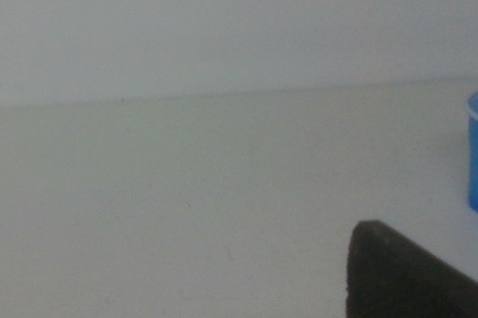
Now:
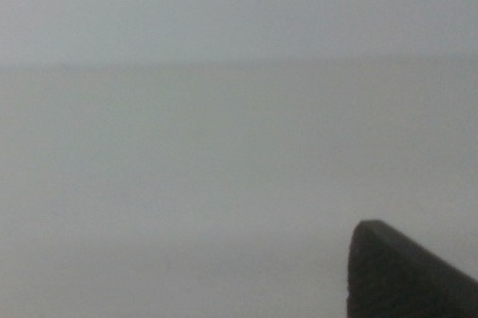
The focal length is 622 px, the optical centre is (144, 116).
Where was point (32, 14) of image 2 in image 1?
[94, 49]
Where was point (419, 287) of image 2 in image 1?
on the gripper
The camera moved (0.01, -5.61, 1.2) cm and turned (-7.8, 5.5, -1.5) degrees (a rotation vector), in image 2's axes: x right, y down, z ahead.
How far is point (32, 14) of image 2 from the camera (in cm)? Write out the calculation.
Match in image 1: (94, 49)
Lens distortion: small
With the camera's turn undone = (94, 49) rotated by (7.8, -5.5, 1.5) degrees = (34, -42)
Disparity in y = -42 - 14 = -56 px
Pixels from centre = -42 - 116 = -158 px
Depth = (focal length × move down - pixels from centre × move ahead) / disparity = (622 × (-5.61) - (-158) × 1.2) / (-56) = (-3489.42 - (-189.6)) / (-56) = -3299.82 / (-56) = 58.9 cm
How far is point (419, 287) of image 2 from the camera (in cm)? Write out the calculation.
Match in image 1: it moves with the camera, so can't triangulate
Depth ≈ 9.1 cm
